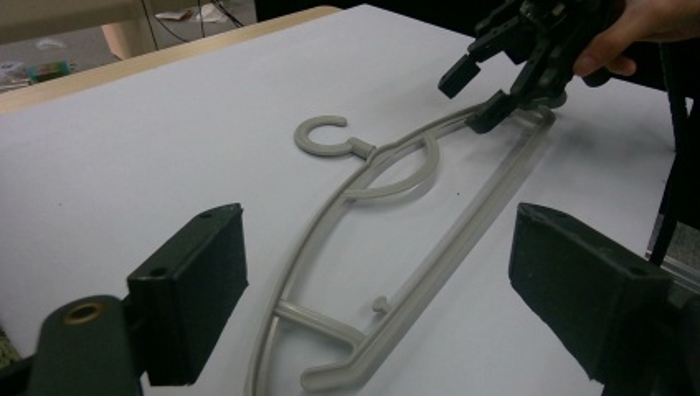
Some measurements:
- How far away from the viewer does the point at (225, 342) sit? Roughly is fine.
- Roughly 8 inches
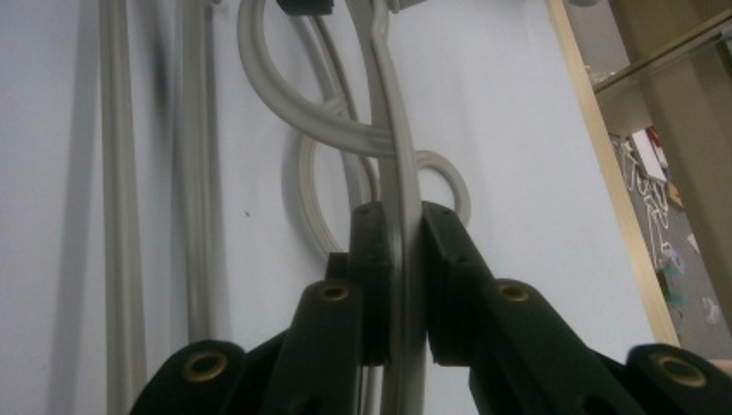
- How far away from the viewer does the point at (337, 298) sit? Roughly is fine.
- Roughly 3 inches
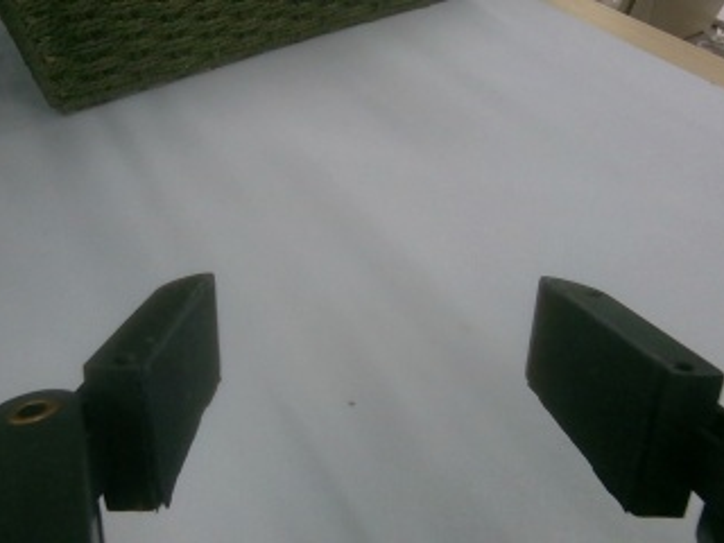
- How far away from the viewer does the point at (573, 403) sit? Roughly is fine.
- Roughly 4 inches
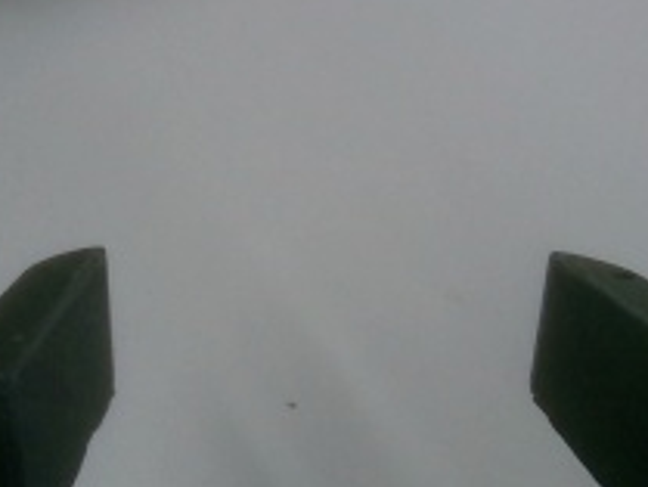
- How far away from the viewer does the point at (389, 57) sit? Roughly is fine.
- Roughly 12 inches
